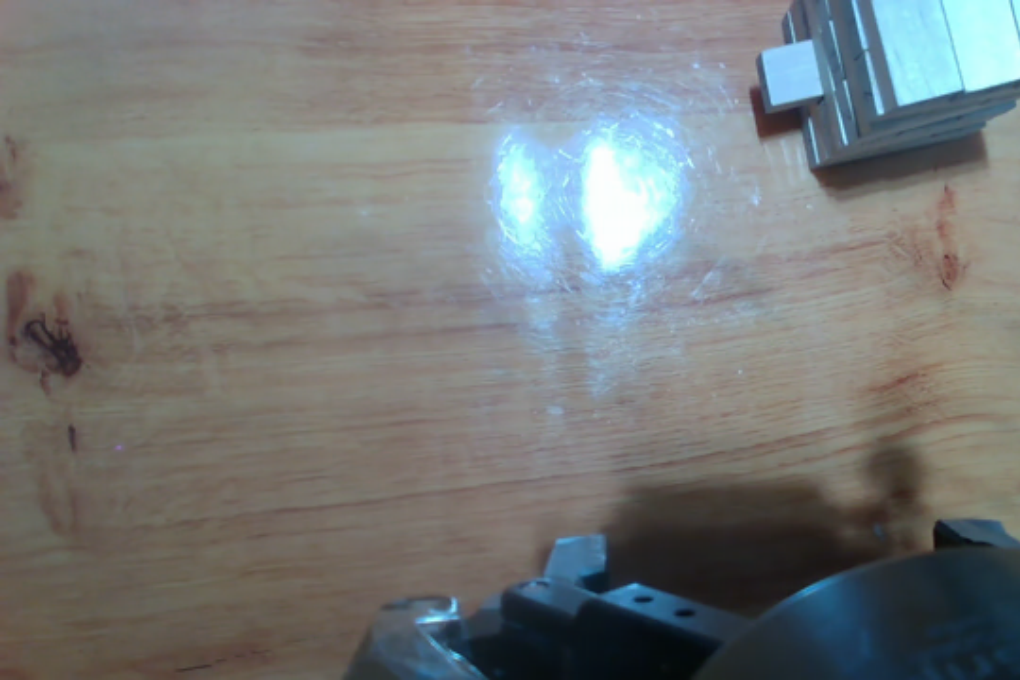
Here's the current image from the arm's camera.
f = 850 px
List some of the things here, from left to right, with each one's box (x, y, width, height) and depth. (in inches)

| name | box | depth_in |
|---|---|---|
| silver rectangular block | [757, 42, 67, 71] | 14.8 |
| silver rectangular block | [807, 102, 34, 62] | 15.2 |
| silver rectangular block | [833, 79, 28, 59] | 13.9 |
| silver rectangular block | [859, 0, 104, 113] | 12.0 |

